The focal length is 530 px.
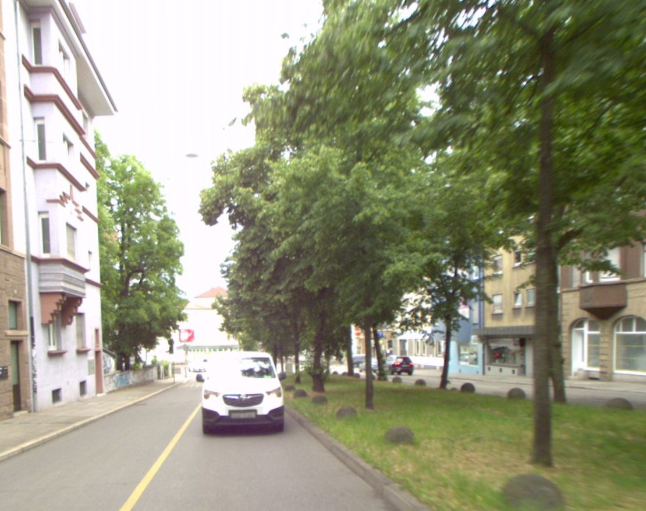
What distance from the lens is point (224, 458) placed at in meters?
8.45

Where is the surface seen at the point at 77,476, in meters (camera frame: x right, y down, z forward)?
(-3.94, 3.33, 7.13)

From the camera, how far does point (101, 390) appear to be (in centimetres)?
2447

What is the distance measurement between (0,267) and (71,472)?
912 centimetres

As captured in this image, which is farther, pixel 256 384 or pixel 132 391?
pixel 132 391

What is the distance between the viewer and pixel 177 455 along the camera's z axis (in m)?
8.71

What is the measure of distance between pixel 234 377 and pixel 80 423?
5051 mm

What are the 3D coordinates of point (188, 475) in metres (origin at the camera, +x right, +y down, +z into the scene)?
(-2.14, 3.20, 7.16)

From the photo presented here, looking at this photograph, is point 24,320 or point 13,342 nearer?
point 13,342

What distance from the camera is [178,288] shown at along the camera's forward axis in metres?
38.8

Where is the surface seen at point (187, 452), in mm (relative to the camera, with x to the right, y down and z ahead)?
(-2717, 3595, 9070)

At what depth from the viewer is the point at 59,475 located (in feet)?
24.1

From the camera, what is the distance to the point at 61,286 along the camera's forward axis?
56.3 ft

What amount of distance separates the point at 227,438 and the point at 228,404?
2.51ft

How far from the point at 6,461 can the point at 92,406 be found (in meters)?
11.2

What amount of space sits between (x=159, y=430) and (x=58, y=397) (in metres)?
8.96

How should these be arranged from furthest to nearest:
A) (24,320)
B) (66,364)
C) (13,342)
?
(66,364) → (24,320) → (13,342)

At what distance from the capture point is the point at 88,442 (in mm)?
10608

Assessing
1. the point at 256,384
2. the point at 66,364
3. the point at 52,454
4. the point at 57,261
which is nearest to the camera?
the point at 52,454

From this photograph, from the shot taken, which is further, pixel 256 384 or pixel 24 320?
pixel 24 320

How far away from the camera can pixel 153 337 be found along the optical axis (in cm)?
3788

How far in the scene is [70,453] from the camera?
9.27m

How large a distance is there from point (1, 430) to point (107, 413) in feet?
15.4
